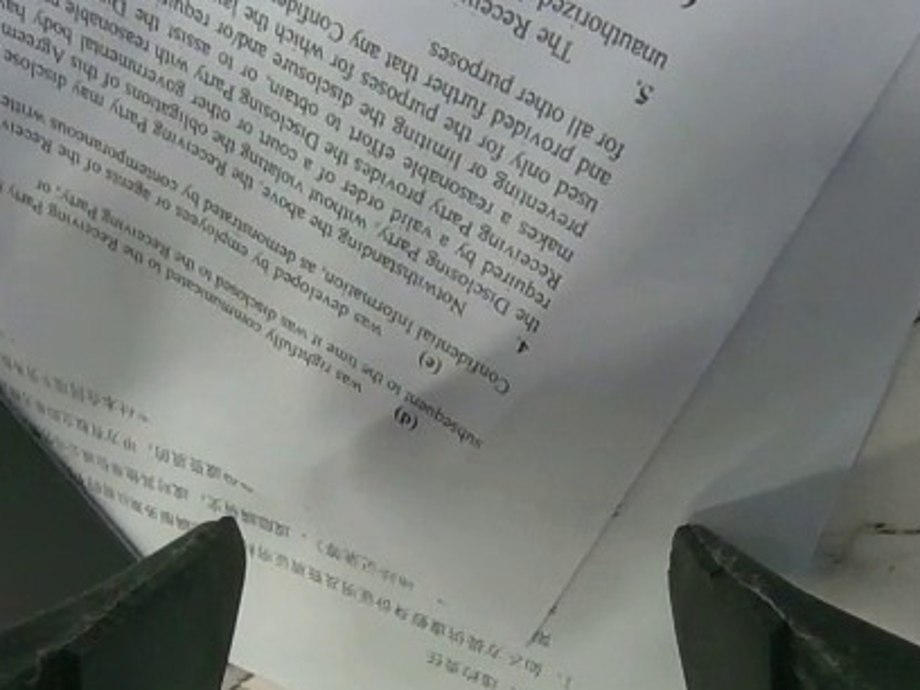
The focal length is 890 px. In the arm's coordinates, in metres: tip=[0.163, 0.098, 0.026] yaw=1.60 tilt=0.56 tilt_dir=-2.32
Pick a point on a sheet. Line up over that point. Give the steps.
Sheet: at (402, 190)
Going straight down, the gripper lands at: (489, 505)
Error right in the image ≈ -0.013 m
Error up in the image ≈ 0.056 m
Image right, in the arm's axes = (cos(yaw), sin(yaw)) = (cos(1.60), sin(1.60)) = (-0.029, 1.000)
Image up, in the arm's axes = (-sin(yaw), cos(yaw)) = (-1.000, -0.029)
Move = error right × image right + error up × image up = -0.013 × (-0.029, 1.000) + 0.056 × (-1.000, -0.029) = (-0.056, -0.015) m
New position = tip + move = (0.163, 0.098) + (-0.056, -0.015) = (0.107, 0.083) m
Distance to move = √((-0.056)² + (-0.015)²) = 0.058 m
Lined up before moving (within 0.02 m)? 0.058 ≥ 0.02, so no
